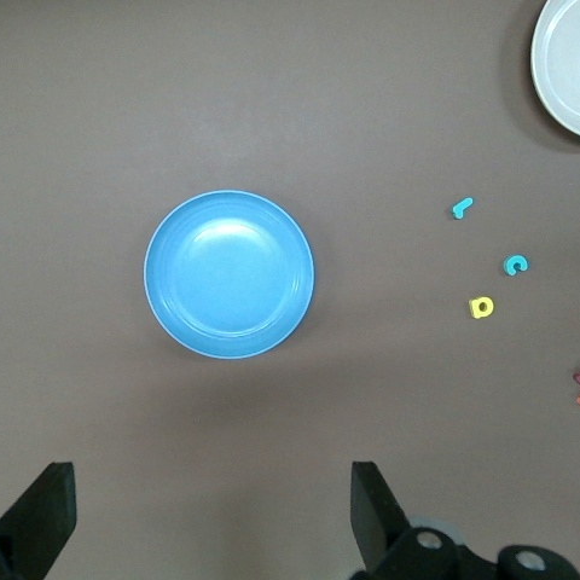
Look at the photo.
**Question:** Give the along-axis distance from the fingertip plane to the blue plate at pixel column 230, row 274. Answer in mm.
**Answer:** 401 millimetres

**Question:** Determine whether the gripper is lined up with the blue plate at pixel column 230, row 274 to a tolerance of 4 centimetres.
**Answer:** Nope

